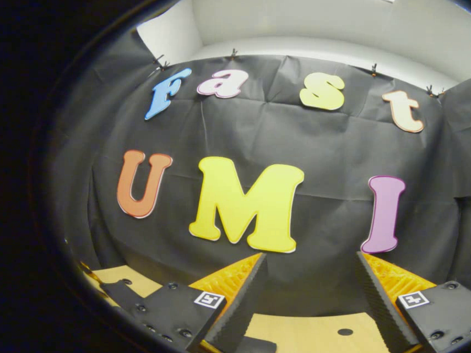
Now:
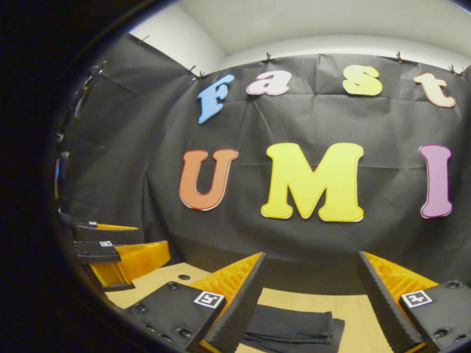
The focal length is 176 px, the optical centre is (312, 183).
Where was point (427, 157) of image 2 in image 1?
[376, 190]
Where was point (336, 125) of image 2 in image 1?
[280, 142]
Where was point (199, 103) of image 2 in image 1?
[151, 96]
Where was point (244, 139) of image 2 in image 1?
[181, 145]
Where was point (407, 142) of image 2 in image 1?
[357, 169]
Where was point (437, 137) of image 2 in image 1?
[393, 166]
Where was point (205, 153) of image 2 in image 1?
[143, 156]
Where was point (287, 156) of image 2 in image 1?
[218, 173]
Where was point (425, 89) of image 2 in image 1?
[392, 109]
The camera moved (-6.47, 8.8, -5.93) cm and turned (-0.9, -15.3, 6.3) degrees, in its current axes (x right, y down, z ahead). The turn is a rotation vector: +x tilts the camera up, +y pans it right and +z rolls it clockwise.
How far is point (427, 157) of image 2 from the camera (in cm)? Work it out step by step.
Match in image 1: (376, 190)
Lens distortion: too large to triangulate
Depth by eye ≈ 56.1 cm
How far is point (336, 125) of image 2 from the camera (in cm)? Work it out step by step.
Match in image 1: (280, 142)
Lens distortion: too large to triangulate
Depth by eye ≈ 64.7 cm
